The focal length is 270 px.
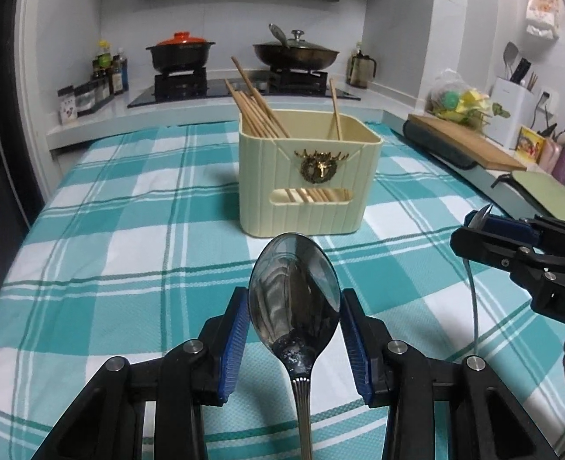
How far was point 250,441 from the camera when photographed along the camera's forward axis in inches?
5.83

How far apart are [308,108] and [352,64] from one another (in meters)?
0.67

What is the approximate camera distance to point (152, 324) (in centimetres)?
21.8

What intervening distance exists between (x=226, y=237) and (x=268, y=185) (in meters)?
0.09

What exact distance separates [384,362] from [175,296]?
0.723 ft

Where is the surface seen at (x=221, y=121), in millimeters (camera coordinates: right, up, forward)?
(-162, 285, 660)

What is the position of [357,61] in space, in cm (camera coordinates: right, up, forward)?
(34.8, 79.5, 106.0)

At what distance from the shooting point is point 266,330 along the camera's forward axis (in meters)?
0.12

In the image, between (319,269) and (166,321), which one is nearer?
(319,269)

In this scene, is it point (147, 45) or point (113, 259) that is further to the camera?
point (147, 45)

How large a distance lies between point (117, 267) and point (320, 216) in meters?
0.25

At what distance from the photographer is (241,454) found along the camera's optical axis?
0.457ft

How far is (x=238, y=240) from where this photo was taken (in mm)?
318

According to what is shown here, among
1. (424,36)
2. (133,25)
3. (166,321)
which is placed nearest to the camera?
(166,321)

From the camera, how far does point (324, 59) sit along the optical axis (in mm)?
803

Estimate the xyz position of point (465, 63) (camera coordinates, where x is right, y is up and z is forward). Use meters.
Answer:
(0.723, 0.666, 0.736)

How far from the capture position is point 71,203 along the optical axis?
0.36m

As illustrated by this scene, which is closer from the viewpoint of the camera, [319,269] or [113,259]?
[319,269]

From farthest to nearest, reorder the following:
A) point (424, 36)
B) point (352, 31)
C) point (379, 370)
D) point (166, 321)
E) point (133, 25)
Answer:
point (352, 31), point (133, 25), point (424, 36), point (166, 321), point (379, 370)

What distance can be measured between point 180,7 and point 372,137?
1.13 metres

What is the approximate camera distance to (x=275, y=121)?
1.136ft

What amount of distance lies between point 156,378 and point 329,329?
0.07m

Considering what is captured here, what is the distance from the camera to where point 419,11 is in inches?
26.79
